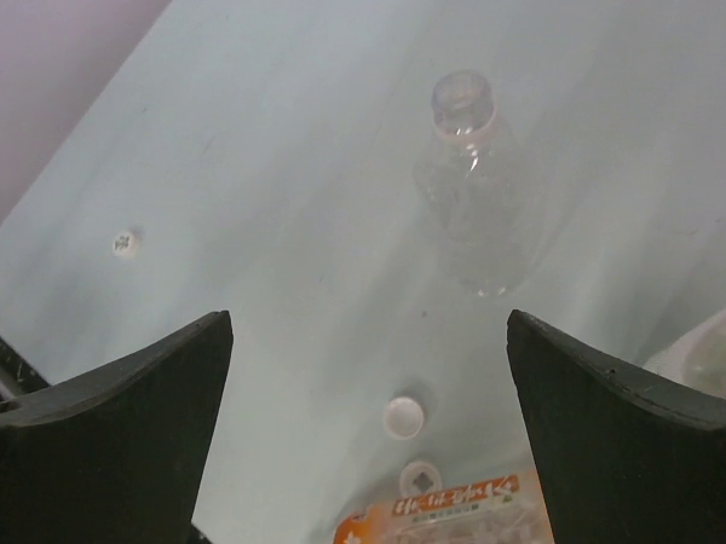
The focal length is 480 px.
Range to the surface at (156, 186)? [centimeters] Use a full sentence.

The range from the camera to the surface at (156, 186) is 56.2 cm.

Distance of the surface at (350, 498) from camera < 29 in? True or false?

true

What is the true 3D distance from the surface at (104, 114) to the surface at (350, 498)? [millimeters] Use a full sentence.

As the crow flies, the surface at (104, 114) to the surface at (350, 498) is 597 mm.

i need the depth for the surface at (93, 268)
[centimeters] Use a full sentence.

Looking through the camera, the surface at (93, 268) is about 54.8 cm away.

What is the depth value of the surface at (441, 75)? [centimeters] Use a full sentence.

Along the camera's viewing axis, the surface at (441, 75) is 48.2 cm out.

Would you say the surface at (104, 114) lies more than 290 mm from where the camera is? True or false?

true

